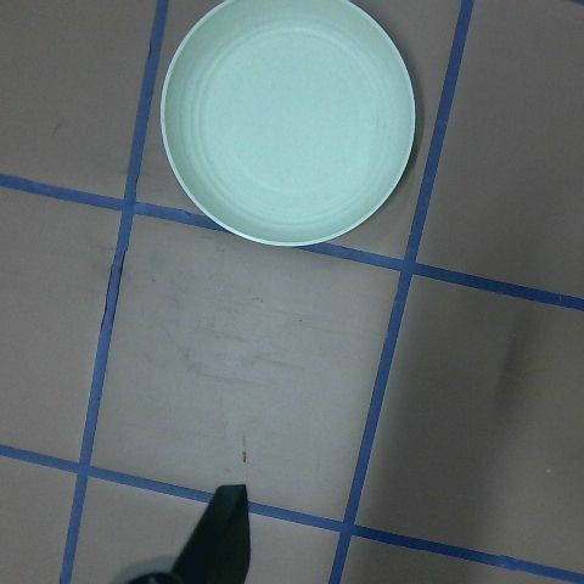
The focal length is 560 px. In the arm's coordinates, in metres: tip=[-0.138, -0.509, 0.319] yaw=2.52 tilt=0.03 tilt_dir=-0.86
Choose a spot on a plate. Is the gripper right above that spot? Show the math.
Plate: at (290, 108)
Going straight down, the gripper lands at: (399, 323)
Gap right in the picture: about -0.088 m
Gap up in the picture: about 0.180 m
Picture right, in the arm's axes = (cos(yaw), sin(yaw)) = (cos(2.52), sin(2.52)) = (-0.813, 0.582)
Picture up, in the arm's axes = (-sin(yaw), cos(yaw)) = (-0.582, -0.813)
Move = gap right * picture right + gap up * picture up = -0.088 * (-0.813, 0.582) + 0.180 * (-0.582, -0.813) = (-0.033, -0.198) m
Target = tip + move = (-0.138, -0.509) + (-0.033, -0.198) = (-0.171, -0.707) m
Distance to move = sqrt((-0.033)^2 + (-0.198)^2) = 0.201 m
Lined up (within 0.02 m)? 0.201 >= 0.02, so no
